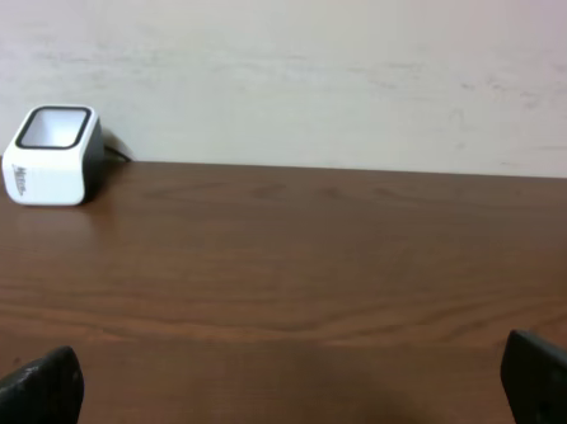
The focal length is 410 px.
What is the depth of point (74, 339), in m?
0.304
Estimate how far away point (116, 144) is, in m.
0.585
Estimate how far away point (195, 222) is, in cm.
45.5
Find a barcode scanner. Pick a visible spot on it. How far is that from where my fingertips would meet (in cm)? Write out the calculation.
Where the fingertips would meet: pixel (281, 378), depth ≈ 9.5 cm
Barcode scanner: pixel (54, 155), depth ≈ 44.7 cm
Ahead = object depth - fingertip depth = 44.7 - 9.5 = 35.2 cm
Right of the fingertips ≈ -24.9 cm
Down from the fingertips ≈ -11.3 cm
Distance = sqrt(ahead^2 + right^2 + down^2) = sqrt(35.2^2 + (-24.9)^2 + (-11.3)^2) = 44.6 cm
